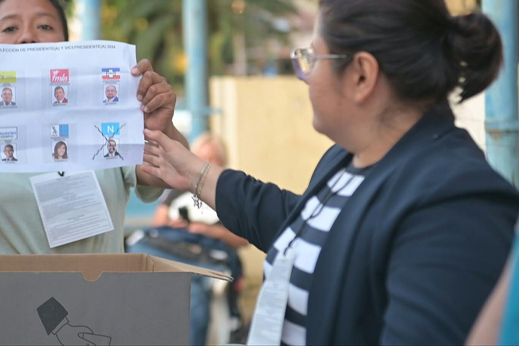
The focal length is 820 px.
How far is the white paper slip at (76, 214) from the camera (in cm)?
248.6
